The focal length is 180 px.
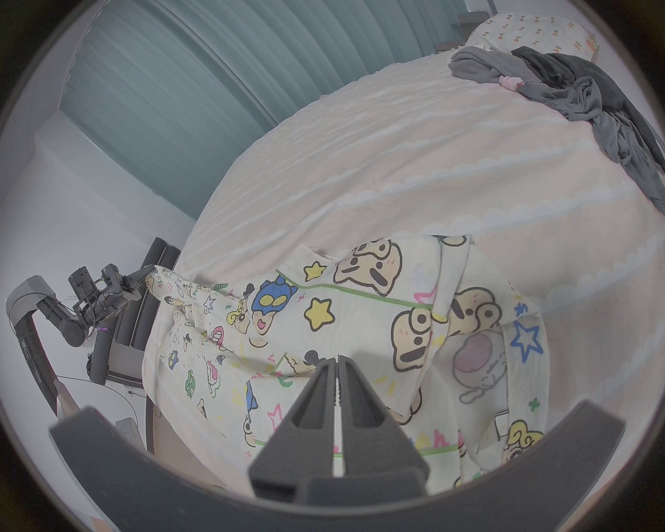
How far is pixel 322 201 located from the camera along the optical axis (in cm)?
24.6

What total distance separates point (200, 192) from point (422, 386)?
95.72 inches

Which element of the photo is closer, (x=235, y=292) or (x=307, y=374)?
(x=307, y=374)

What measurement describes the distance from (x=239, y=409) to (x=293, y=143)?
2.097 ft

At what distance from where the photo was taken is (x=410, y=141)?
209mm

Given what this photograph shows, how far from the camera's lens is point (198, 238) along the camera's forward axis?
57.7 centimetres

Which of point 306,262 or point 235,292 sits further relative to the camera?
point 235,292

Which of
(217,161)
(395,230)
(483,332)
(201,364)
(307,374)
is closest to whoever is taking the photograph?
(483,332)

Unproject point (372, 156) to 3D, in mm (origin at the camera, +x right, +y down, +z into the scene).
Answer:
(60, -162, 236)

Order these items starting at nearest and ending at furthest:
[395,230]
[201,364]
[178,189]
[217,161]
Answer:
[395,230] → [201,364] → [217,161] → [178,189]

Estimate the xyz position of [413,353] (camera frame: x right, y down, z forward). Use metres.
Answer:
(0.048, 0.051, 0.095)

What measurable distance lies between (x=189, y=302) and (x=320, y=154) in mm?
385

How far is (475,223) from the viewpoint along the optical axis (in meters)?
0.12

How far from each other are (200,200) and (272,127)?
131.2cm

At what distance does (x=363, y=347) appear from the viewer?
4.14 inches

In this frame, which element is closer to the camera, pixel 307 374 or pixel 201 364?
pixel 307 374

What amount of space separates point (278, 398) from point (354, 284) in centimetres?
10.1

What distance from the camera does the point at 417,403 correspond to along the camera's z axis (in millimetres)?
91

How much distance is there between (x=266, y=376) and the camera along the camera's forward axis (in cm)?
12.8

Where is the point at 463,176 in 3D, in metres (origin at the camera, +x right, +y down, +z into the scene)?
(0.134, -0.093, 0.146)

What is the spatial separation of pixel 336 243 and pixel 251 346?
146 millimetres

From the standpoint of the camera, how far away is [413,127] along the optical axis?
222mm

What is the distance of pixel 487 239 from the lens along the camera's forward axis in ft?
0.37
